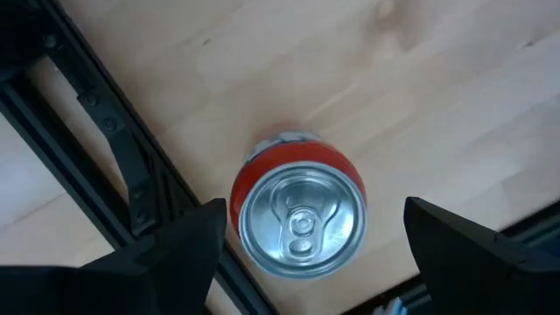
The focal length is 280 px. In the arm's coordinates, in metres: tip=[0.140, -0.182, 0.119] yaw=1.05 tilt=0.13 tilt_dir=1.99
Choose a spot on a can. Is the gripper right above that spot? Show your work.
Can: at (298, 210)
Where the gripper would land: (305, 201)
Error right in the picture ~ -0.002 m
Error up in the picture ~ -0.004 m
Picture right, in the arm's axes = (cos(yaw), sin(yaw)) = (cos(1.05), sin(1.05)) = (0.498, 0.867)
Picture up, in the arm's axes = (-sin(yaw), cos(yaw)) = (-0.867, 0.498)
Move = error right * picture right + error up * picture up = -0.002 * (0.498, 0.867) + (-0.004) * (-0.867, 0.498) = (0.002, -0.004) m
Goal = tip + move = (0.140, -0.182) + (0.002, -0.004) = (0.142, -0.186) m
Distance to move = sqrt(0.002**2 + (-0.004)**2) = 0.004 m
Lined up (within 0.02 m)? 0.004 < 0.02, so yes
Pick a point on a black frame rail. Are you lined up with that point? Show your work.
Black frame rail: at (162, 197)
Where the gripper would land: (305, 201)
Error right in the picture ~ -0.087 m
Error up in the picture ~ -0.026 m
Picture right, in the arm's axes = (cos(yaw), sin(yaw)) = (cos(1.05), sin(1.05)) = (0.498, 0.867)
Picture up, in the arm's axes = (-sin(yaw), cos(yaw)) = (-0.867, 0.498)
Move = error right * picture right + error up * picture up = -0.087 * (0.498, 0.867) + (-0.026) * (-0.867, 0.498) = (-0.021, -0.088) m
Goal = tip + move = (0.140, -0.182) + (-0.021, -0.088) = (0.119, -0.270) m
Distance to move = sqrt((-0.021)**2 + (-0.088)**2) = 0.090 m
Lined up (within 0.02 m)? 0.090 >= 0.02, so no
